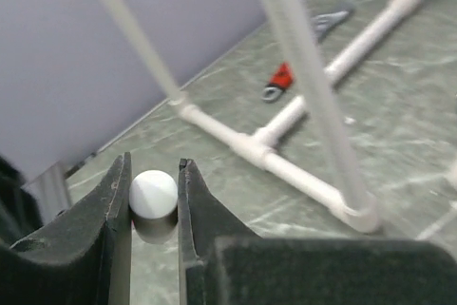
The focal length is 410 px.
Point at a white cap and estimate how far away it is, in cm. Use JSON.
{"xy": [154, 194], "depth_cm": 12.2}
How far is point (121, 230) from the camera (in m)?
0.10
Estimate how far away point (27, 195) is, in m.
0.31
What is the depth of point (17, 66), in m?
0.75
